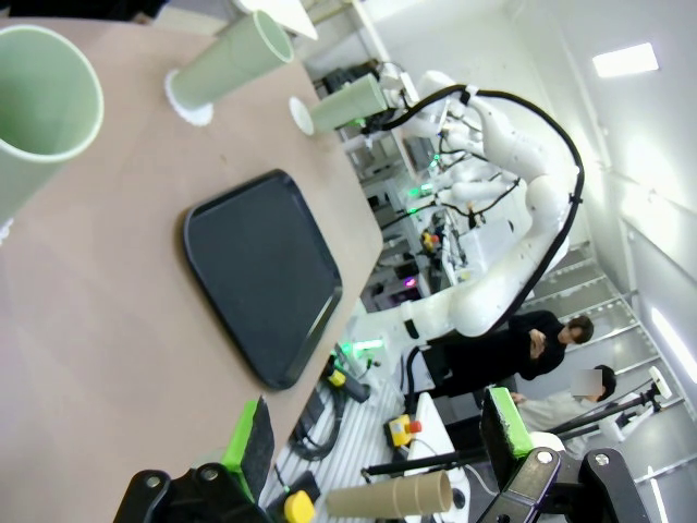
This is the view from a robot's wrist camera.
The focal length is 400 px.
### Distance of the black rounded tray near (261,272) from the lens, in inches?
21.7

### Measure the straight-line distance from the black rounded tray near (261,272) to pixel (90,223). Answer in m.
0.267

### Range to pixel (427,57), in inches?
177.6

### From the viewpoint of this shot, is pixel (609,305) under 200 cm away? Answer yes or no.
No.

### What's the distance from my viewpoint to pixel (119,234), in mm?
347

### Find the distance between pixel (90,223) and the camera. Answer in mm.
318

